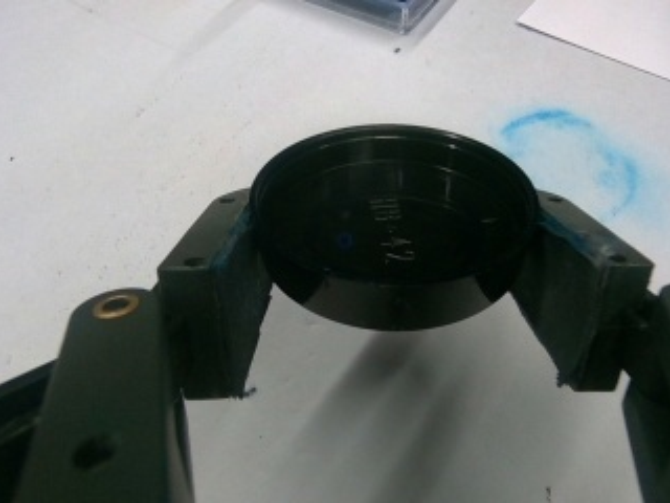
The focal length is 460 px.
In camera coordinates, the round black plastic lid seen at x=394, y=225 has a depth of 3.7 inches.
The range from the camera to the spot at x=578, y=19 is 6.9 inches.
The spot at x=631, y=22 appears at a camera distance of 6.7 inches.
